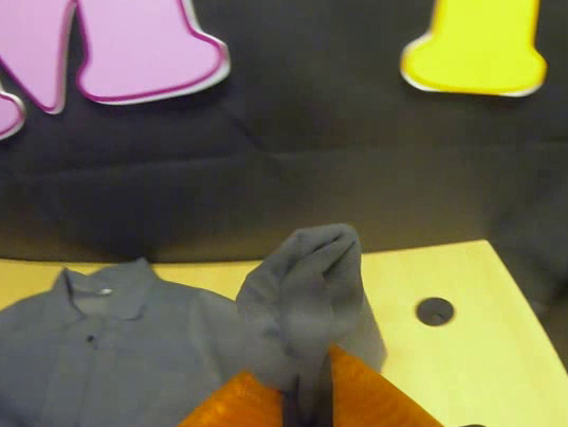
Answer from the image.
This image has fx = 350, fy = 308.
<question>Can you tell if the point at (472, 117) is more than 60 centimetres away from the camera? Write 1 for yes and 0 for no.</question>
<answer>0</answer>
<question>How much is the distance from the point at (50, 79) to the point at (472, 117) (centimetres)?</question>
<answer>48.0</answer>
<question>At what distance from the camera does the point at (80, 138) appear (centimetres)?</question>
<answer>33.3</answer>
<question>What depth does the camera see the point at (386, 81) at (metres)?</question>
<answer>0.306</answer>
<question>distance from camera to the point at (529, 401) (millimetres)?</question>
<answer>236</answer>
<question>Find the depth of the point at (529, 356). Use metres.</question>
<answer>0.287</answer>
